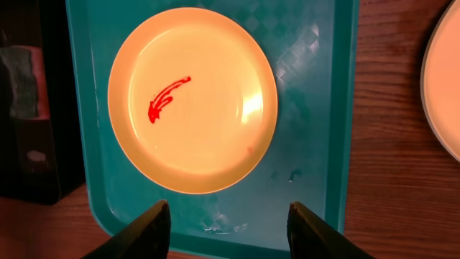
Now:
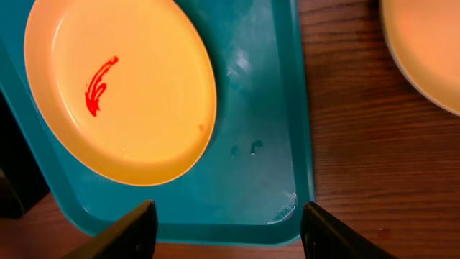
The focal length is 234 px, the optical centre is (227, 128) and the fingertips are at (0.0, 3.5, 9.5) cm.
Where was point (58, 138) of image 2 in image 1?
[116, 136]
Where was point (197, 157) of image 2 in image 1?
[241, 176]
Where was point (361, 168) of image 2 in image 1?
[385, 209]
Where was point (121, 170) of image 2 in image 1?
[163, 174]
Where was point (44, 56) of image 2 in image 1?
[127, 66]
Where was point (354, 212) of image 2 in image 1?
[374, 251]
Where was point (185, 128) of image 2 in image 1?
[233, 147]
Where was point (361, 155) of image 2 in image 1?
[387, 197]
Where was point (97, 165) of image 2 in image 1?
[142, 166]
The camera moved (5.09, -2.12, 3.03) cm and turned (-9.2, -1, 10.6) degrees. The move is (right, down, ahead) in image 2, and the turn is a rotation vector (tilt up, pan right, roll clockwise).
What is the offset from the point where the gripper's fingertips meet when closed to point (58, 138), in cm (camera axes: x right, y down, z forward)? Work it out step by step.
Match in image 1: (116, 136)
Lens distortion: small
Corrected for the turn = (116, 136) rotated by (9.2, 1, -10.6) degrees = (121, 118)
Parallax in x = 121 - 58 = 63 px
Pixels from centre = 121 - 227 = -106 px
Depth = (focal length * move right - pixels from centre * move ahead) / parallax = (234 * 5.09 - (-106) * 3.03) / 63 = (1191.06 - (-321.18)) / 63 = 1512.24 / 63 = 24.0 cm
Right of the camera ≈ -17.6 cm
Down from the camera ≈ 1.0 cm
From the fingertips = (right, down, depth) - fingertips = (-17.6, 1.0, 24.0) - (0.0, 3.5, 9.5) = (-17.6, -2.5, 14.5) cm
Between the fingers? no
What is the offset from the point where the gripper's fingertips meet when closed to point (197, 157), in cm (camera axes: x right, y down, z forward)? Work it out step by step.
Match in image 1: (241, 176)
Lens distortion: small
Corrected for the turn = (241, 176) rotated by (9.2, 1, -10.6) degrees = (250, 134)
Parallax in x = 250 - 197 = 53 px
Pixels from centre = 250 - 227 = 23 px
Depth = (focal length * move right - pixels from centre * move ahead) / parallax = (234 * 5.09 - 23 * 3.03) / 53 = (1191.06 - 69.69) / 53 = 1121.37 / 53 = 21.2 cm
Right of the camera = (x - centre x) * depth / focal length = (197 - 227) * 21.2 / 234 = -2.7 cm
Down from the camera = (y - centre y) * depth / focal length = (157 - 128) * 21.2 / 234 = 2.6 cm
From the fingertips = (right, down, depth) - fingertips = (-2.7, 2.6, 21.2) - (0.0, 3.5, 9.5) = (-2.7, -0.9, 11.7) cm
Between the fingers? no
